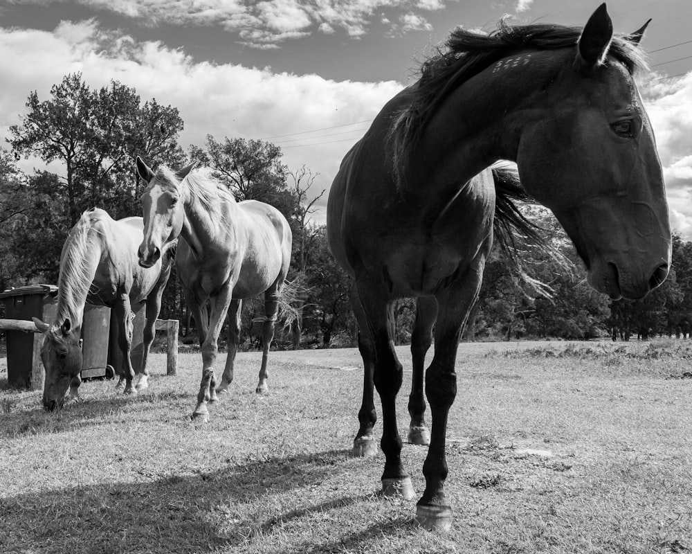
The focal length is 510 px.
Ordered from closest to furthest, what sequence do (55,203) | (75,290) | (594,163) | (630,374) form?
(594,163) < (75,290) < (630,374) < (55,203)

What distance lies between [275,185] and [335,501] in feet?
104

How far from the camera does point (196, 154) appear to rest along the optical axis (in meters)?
31.1

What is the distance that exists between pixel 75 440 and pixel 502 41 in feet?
14.3

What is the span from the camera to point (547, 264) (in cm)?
482

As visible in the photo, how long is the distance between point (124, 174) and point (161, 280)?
19.0 m

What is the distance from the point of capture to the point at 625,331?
153 feet

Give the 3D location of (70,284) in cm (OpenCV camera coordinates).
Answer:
(-302, 8, 560)

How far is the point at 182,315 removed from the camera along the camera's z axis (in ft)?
123

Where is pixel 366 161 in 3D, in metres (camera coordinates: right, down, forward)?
(0.12, -0.68, 3.03)

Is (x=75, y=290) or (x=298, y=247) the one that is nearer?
(x=75, y=290)

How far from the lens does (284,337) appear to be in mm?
35531

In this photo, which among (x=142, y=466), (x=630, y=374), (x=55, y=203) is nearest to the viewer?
(x=142, y=466)

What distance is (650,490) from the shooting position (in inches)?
119

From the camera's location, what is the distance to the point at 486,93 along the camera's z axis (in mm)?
2318

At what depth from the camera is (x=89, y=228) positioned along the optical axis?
21.2 feet

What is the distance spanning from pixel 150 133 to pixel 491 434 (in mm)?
26079

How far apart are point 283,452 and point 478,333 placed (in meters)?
38.5

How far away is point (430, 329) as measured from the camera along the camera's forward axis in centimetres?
442

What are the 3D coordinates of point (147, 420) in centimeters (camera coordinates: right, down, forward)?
(-200, 144, 515)

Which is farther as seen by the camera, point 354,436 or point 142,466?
point 354,436

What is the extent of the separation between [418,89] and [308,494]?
237 centimetres
